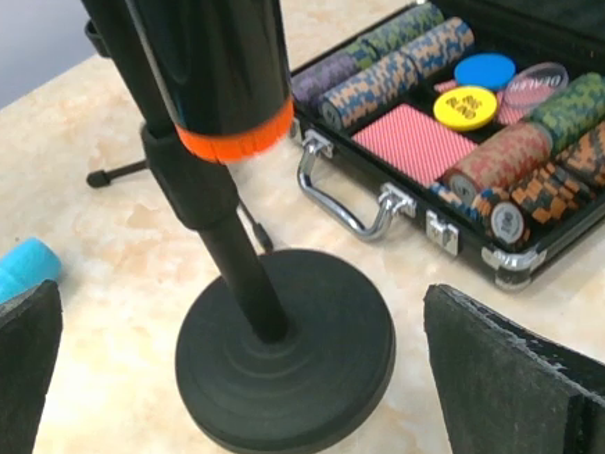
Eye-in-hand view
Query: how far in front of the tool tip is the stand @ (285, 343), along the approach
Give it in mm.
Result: 71
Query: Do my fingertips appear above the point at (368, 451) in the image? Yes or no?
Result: yes
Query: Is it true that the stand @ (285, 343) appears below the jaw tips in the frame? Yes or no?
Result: yes
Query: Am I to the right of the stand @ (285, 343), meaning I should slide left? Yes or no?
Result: no
